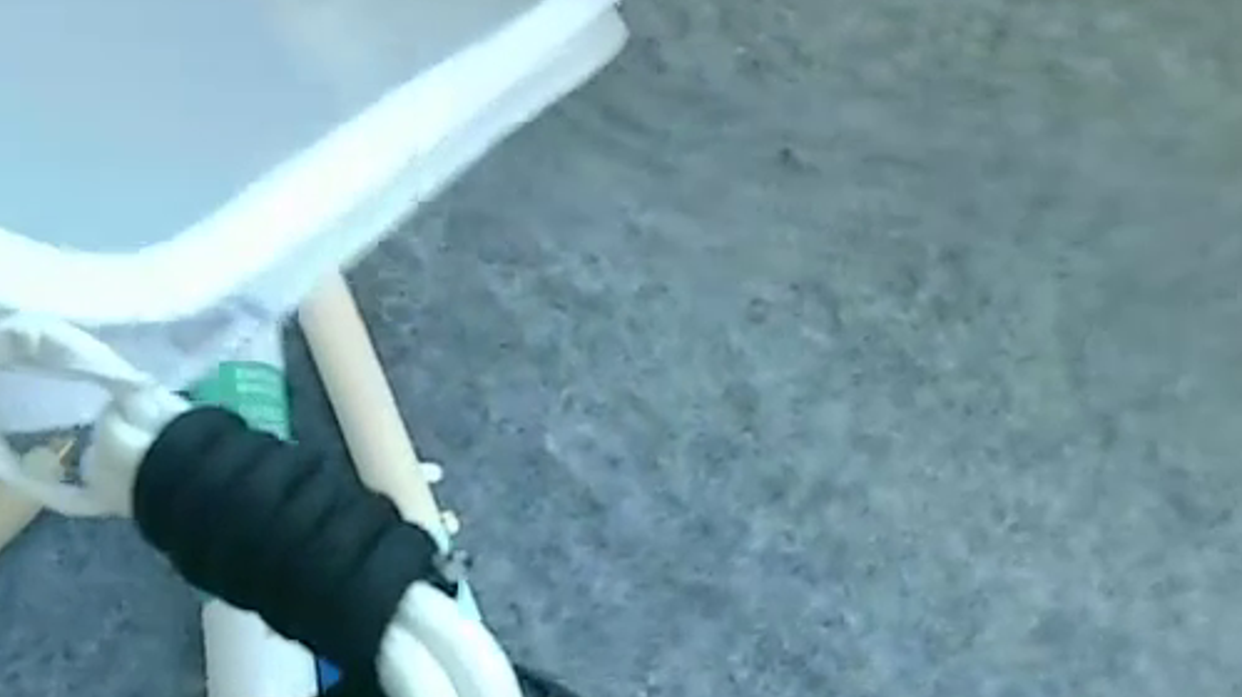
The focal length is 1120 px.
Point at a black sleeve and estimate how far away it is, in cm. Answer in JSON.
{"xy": [280, 531], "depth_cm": 11.2}
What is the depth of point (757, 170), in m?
0.269
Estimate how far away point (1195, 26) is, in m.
0.301
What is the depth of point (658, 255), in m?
0.258
